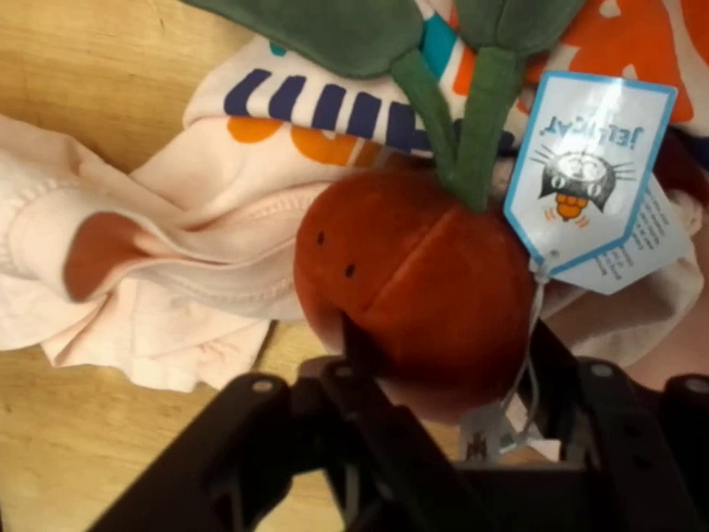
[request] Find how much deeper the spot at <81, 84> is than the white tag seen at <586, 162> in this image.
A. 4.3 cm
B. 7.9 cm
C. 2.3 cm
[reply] B. 7.9 cm
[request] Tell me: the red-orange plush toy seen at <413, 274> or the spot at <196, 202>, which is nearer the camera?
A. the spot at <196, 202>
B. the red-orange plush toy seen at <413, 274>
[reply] B. the red-orange plush toy seen at <413, 274>
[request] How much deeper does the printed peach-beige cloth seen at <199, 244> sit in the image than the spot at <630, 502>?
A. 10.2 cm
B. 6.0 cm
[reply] A. 10.2 cm
